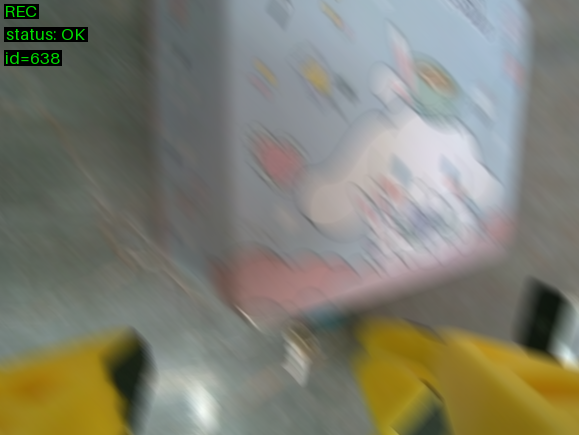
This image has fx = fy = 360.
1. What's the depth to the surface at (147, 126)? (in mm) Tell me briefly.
The surface at (147, 126) sits 150 millimetres from the camera.
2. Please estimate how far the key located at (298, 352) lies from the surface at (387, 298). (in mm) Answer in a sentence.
The actual distance between the key located at (298, 352) and the surface at (387, 298) is close to 85 millimetres.
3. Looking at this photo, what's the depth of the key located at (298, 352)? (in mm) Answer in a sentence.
Seen from the camera, the key located at (298, 352) lies at a depth of 214 millimetres.
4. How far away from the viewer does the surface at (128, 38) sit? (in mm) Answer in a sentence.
Looking through the camera, the surface at (128, 38) is about 142 millimetres away.
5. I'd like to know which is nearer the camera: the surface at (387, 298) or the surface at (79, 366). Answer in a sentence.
The nearer to the camera, of the surface at (387, 298) and the surface at (79, 366), is the surface at (79, 366).
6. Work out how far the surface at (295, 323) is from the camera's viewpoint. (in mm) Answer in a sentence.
Seen from the camera, the surface at (295, 323) lies at a depth of 211 millimetres.
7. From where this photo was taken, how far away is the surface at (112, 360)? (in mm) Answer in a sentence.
From where the picture was taken, the surface at (112, 360) is about 76 millimetres away.
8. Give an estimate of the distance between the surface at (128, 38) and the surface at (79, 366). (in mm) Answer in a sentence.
Between the surface at (128, 38) and the surface at (79, 366), the distance is 126 millimetres.
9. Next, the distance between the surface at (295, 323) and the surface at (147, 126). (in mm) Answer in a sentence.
Measured in 3D, the distance from the surface at (295, 323) to the surface at (147, 126) is 134 millimetres.
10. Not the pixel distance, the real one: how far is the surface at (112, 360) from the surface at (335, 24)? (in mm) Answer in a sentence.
The real-world distance between the surface at (112, 360) and the surface at (335, 24) is approximately 108 millimetres.
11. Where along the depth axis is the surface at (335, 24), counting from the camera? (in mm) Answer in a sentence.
The camera is separated from the surface at (335, 24) by 107 millimetres.
